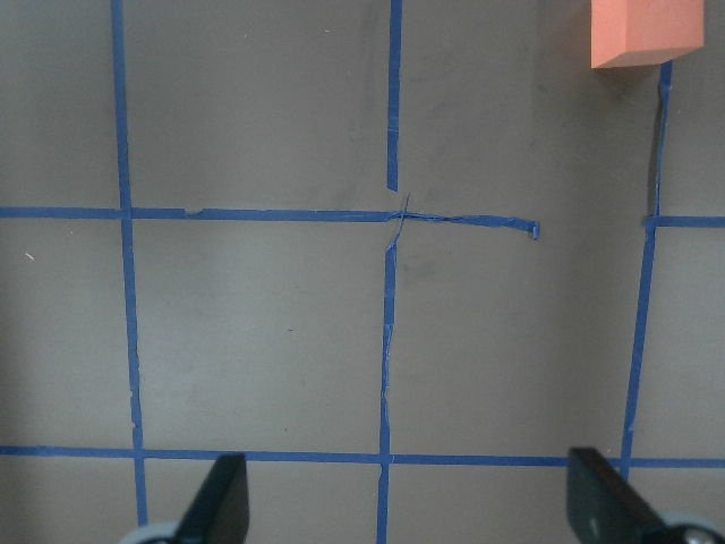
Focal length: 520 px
<question>So how far is point 630,383 from point 87,220, in m? No need to be exact.</question>
<answer>0.54 m</answer>
<question>Find the depth of point 690,388. Answer in m. No need to be exact.</question>
<answer>0.51 m</answer>
<question>Point 50,45 is how far from the camera, in m? No need to be exact.</question>
<answer>0.46 m</answer>
